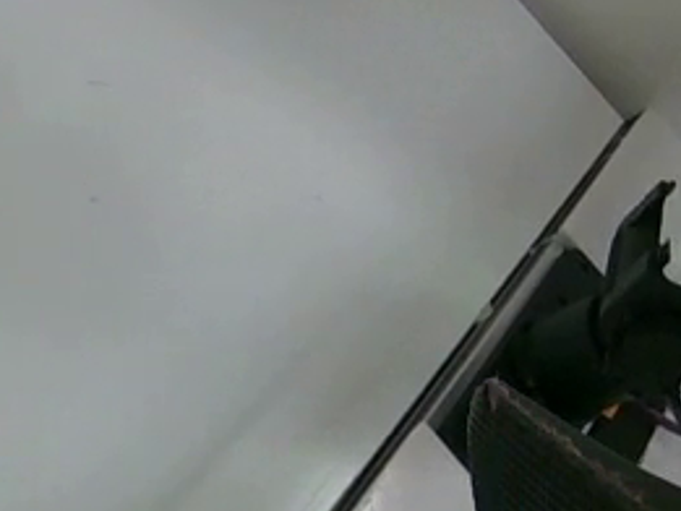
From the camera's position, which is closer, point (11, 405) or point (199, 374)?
point (11, 405)

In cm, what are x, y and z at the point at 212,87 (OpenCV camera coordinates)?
(-7.4, -9.6, 58.6)

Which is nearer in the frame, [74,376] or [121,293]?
[74,376]

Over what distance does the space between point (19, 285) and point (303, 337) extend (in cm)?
15.6

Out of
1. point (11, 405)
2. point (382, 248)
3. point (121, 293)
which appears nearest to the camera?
point (11, 405)

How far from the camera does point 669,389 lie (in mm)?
553

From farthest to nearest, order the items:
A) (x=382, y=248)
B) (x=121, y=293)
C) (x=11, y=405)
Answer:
(x=382, y=248) > (x=121, y=293) > (x=11, y=405)

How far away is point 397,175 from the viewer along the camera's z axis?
641mm

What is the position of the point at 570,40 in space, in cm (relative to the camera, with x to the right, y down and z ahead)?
(17.5, -16.7, 82.7)

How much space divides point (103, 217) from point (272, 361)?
0.372 ft

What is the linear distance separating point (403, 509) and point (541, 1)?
45.5 centimetres

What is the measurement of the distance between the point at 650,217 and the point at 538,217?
0.15m

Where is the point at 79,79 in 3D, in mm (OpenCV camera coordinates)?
(-139, -94, 533)

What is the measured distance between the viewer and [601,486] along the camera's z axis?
105mm

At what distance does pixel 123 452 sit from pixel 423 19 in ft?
1.31

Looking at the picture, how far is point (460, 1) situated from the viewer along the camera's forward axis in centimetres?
76.0

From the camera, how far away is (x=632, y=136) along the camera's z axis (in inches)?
31.58

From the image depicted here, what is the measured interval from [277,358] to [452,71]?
0.28 meters

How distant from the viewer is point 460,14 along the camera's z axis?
2.468 ft

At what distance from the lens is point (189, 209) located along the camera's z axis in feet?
1.76

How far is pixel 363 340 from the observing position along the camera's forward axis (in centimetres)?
56.9

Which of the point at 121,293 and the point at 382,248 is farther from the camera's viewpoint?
the point at 382,248

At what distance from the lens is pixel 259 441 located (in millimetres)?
502
